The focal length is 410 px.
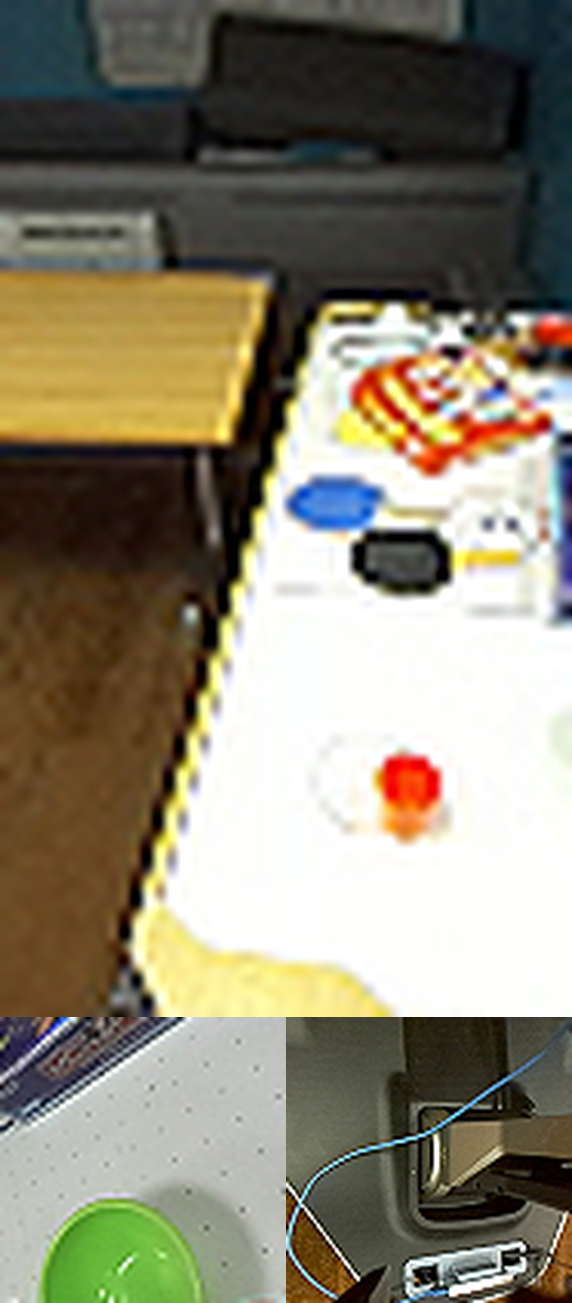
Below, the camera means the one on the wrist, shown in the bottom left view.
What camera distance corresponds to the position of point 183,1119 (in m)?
0.294

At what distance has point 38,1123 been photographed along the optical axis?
1.245 feet

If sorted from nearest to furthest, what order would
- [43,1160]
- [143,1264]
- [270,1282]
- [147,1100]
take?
[270,1282] → [143,1264] → [147,1100] → [43,1160]

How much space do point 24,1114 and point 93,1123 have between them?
74mm

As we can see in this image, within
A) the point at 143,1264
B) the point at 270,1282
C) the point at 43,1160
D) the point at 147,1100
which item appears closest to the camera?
the point at 270,1282

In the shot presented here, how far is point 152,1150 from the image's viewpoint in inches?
11.91

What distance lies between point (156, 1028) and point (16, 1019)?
0.387 feet

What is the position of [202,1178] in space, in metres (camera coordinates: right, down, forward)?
(0.038, 0.012, 0.277)

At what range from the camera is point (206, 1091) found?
28.9 centimetres

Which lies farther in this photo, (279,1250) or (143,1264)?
(143,1264)

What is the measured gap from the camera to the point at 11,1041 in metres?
0.325

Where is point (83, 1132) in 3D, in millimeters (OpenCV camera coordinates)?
(-50, -23, 344)

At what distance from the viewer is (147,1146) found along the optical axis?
0.306 metres

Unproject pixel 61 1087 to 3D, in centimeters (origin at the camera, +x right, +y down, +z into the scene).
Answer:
(-7.1, -6.3, 34.8)

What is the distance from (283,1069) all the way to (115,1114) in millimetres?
128

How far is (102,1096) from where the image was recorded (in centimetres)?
34.2

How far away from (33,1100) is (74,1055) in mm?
65

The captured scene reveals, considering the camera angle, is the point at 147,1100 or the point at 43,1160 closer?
the point at 147,1100

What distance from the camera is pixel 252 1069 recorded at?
0.900ft

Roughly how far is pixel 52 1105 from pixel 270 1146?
0.196 meters

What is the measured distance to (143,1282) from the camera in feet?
0.924

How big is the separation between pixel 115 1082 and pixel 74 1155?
70mm

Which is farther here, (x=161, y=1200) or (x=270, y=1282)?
(x=161, y=1200)
